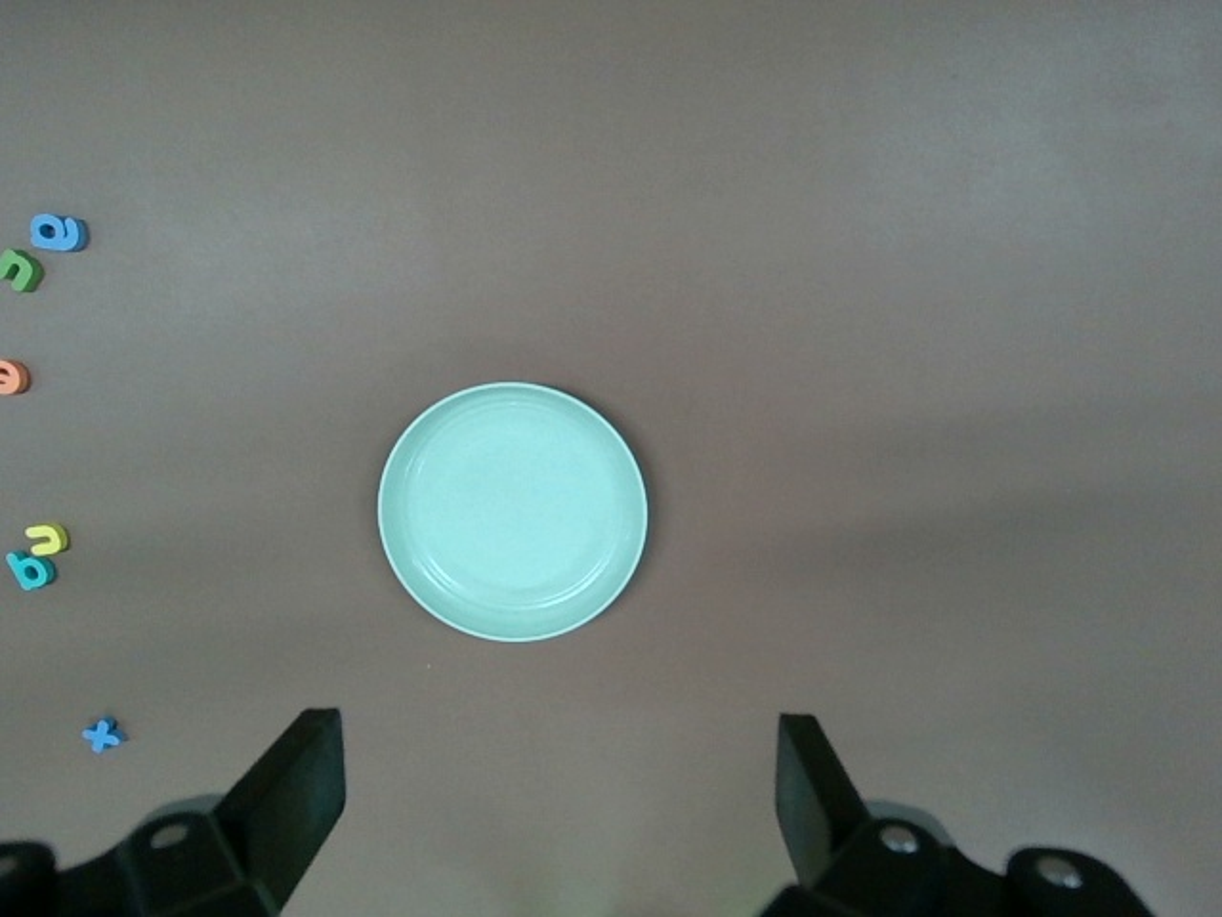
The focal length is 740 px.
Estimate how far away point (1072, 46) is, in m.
0.504
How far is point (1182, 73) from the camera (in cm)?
50.8
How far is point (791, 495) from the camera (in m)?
0.569
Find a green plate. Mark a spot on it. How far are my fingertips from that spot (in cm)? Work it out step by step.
Where the fingertips would meet: pixel (567, 730), depth ≈ 16.4 cm
Green plate: pixel (514, 511), depth ≈ 56.6 cm
Forward = object depth − fingertip depth = 56.6 − 16.4 = 40.2 cm
Right of the fingertips ≈ -6.7 cm
Down from the fingertips ≈ -2.2 cm
Total distance = √(forward² + right² + down²) = √(40.2² + (-6.7)² + (-2.2)²) = 40.8 cm
